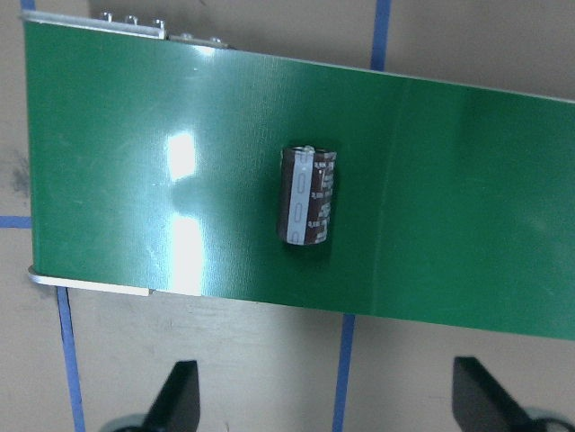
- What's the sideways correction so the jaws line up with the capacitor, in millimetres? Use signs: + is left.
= 2
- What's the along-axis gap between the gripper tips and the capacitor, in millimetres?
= 78
